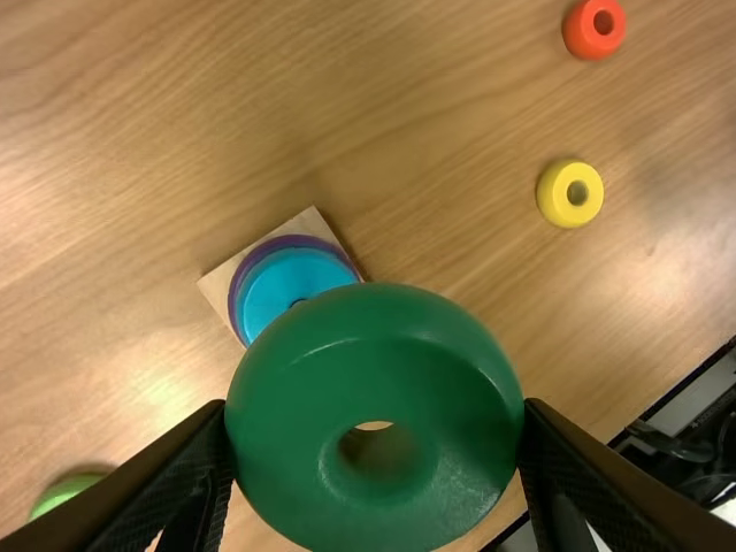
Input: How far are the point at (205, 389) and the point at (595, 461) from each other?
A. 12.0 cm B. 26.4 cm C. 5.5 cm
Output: B
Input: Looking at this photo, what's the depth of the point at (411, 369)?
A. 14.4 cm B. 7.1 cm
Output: B
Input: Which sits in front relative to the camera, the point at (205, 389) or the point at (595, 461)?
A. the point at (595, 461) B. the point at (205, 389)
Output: A
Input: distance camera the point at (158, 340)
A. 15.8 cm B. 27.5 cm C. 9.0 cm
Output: B
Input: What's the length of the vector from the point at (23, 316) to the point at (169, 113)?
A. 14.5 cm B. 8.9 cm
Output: A
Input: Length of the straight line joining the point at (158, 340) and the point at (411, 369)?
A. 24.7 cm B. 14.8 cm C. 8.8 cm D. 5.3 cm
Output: A
